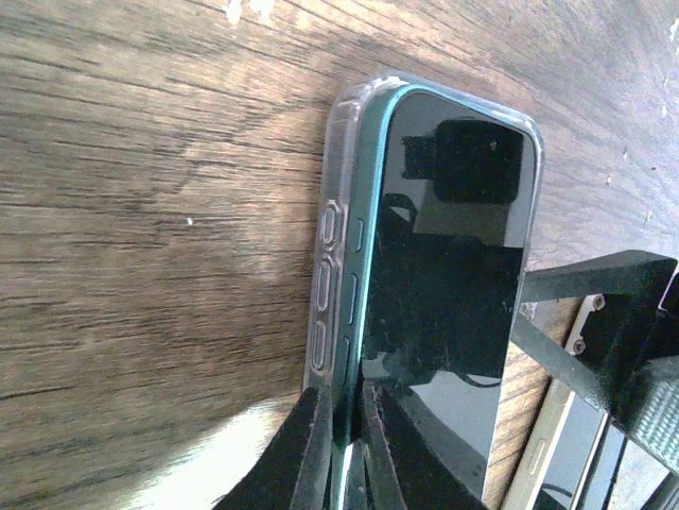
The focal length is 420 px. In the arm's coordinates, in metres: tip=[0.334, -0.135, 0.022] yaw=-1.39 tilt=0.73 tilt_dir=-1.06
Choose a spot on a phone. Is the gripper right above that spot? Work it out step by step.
Phone: pixel (432, 165)
Spot straight below the gripper: (346, 410)
Gap right in the image: about 0.024 m
Gap up in the image: about 0.055 m
Image right, in the arm's axes = (cos(yaw), sin(yaw)) = (cos(-1.39), sin(-1.39)) = (0.180, -0.984)
Image up, in the arm's axes = (-sin(yaw), cos(yaw)) = (0.984, 0.180)
Move = gap right * image right + gap up * image up = 0.024 * (0.180, -0.984) + 0.055 * (0.984, 0.180) = (0.058, -0.014) m
Target = tip + move = (0.334, -0.135) + (0.058, -0.014) = (0.392, -0.149) m
Length of the move = sqrt(0.058^2 + (-0.014)^2) = 0.060 m
Lined up (within 0.02 m)? 0.060 >= 0.02, so no
